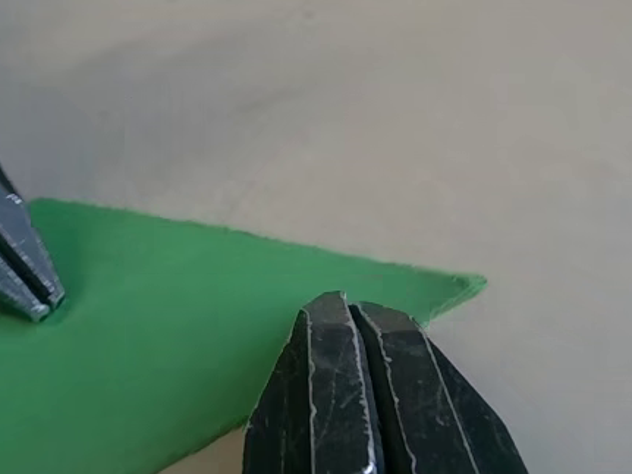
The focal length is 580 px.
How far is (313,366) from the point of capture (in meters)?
0.07

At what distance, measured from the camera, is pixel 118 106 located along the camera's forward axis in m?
0.15

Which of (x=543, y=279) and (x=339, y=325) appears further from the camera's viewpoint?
(x=543, y=279)

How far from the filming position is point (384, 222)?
128 mm

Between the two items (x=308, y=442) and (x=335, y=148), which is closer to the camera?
(x=308, y=442)

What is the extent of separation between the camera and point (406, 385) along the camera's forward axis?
0.07 metres

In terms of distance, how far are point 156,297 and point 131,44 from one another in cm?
9.5

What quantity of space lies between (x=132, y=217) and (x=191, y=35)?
7.6 centimetres

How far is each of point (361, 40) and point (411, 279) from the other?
3.63 inches

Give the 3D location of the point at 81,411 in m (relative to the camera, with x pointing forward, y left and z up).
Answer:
(0.096, 0.040, -0.030)

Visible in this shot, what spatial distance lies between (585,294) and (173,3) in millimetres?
152

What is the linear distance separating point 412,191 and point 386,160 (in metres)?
0.01

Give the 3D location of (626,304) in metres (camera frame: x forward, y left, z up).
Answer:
(0.115, -0.063, -0.014)

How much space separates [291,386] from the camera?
6.9 cm

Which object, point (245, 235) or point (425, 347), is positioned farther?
point (245, 235)

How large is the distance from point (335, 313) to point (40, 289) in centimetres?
5.8

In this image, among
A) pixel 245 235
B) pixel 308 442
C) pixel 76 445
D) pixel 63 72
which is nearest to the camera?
pixel 308 442

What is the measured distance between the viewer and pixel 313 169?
13.8 centimetres

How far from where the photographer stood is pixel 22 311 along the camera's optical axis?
105mm

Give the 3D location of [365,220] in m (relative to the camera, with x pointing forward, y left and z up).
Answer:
(0.128, -0.011, 0.003)

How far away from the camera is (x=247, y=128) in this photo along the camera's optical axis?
147 mm

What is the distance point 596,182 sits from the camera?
13.8 cm

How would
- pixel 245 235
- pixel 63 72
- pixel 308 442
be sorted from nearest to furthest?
1. pixel 308 442
2. pixel 245 235
3. pixel 63 72
